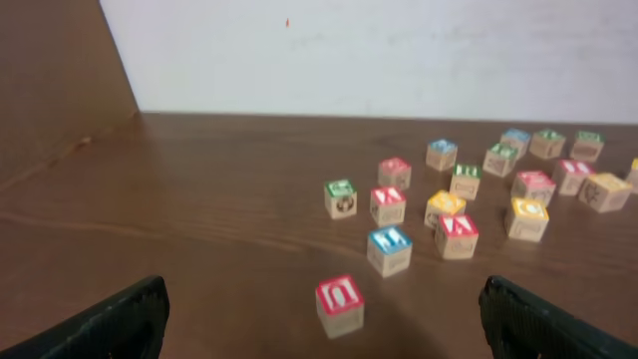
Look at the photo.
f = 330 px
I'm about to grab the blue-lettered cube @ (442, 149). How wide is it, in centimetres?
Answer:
It's about 3.7 cm across.
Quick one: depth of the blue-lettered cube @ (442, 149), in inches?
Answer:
I'd say 16.9 in.
